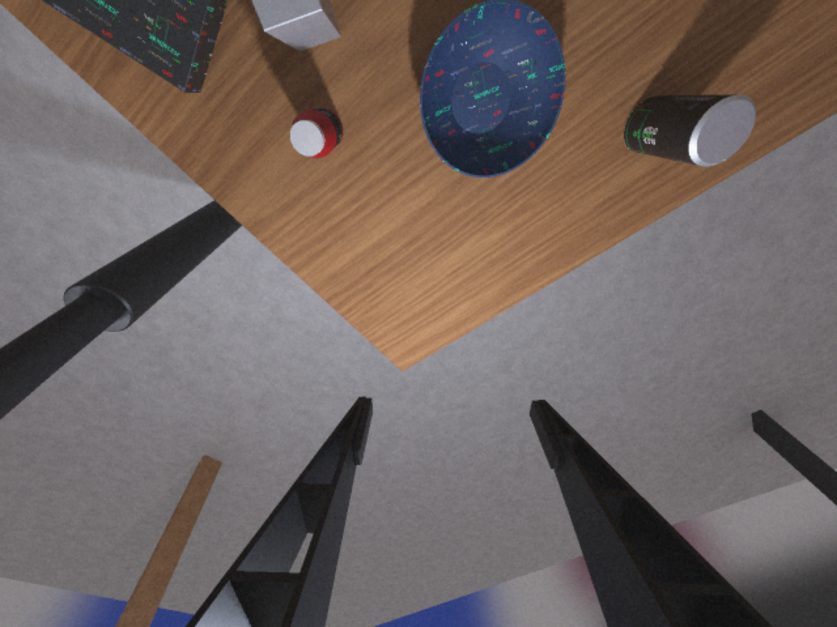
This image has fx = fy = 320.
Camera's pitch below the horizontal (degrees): 56
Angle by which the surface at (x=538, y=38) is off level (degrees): 58
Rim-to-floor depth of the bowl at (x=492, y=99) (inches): 2
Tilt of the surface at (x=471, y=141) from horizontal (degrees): 40
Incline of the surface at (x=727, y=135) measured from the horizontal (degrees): 0
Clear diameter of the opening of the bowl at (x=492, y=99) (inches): 6
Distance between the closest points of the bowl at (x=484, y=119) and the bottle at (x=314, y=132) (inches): 4
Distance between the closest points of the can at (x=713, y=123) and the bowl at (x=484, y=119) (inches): 5
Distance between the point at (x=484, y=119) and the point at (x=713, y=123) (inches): 9
